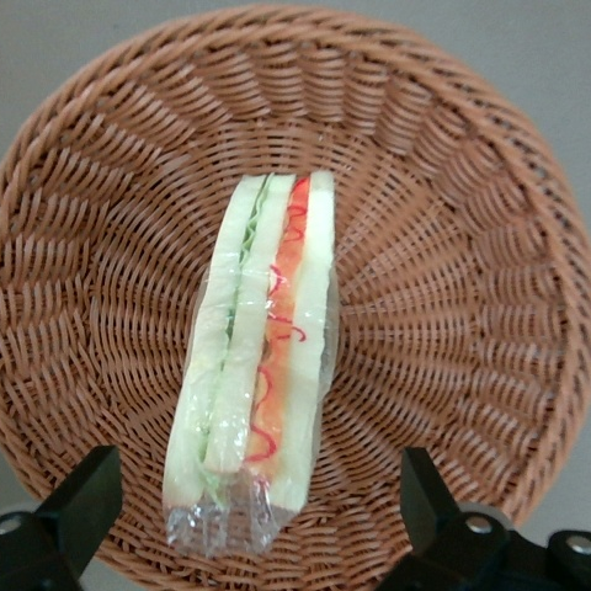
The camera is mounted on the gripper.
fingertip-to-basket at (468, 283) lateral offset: 102mm right
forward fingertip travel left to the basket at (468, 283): 97mm
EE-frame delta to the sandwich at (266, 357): 0mm right, 32mm up and 9mm forward
